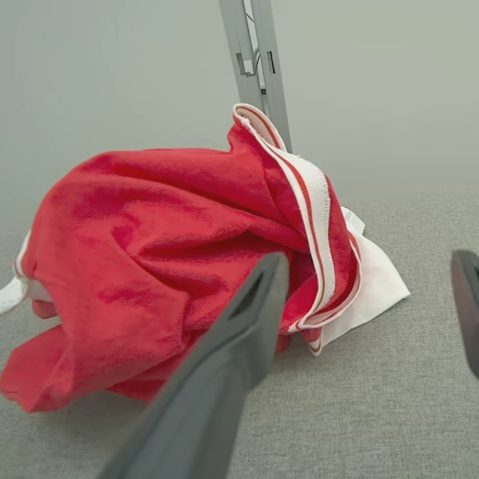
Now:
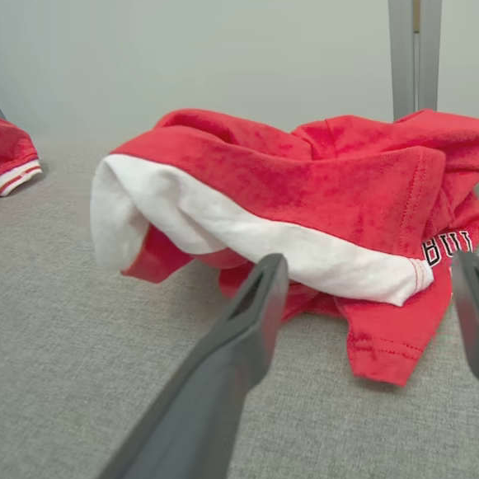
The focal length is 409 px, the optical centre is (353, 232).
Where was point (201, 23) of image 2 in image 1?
[65, 116]
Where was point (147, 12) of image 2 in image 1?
[8, 108]
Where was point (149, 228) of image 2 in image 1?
moved
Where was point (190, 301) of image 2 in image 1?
hidden
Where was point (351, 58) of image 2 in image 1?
[213, 138]
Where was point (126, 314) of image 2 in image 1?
out of view
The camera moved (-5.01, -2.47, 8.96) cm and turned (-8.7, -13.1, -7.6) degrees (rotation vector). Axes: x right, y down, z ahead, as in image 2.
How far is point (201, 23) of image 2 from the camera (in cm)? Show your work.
Same point in image 1: (65, 116)
Lens distortion: too large to triangulate
Estimated depth ≈ 70.2 cm
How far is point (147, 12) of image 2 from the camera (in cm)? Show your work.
Same point in image 1: (8, 108)
Lens distortion: too large to triangulate
Estimated depth ≈ 71.7 cm
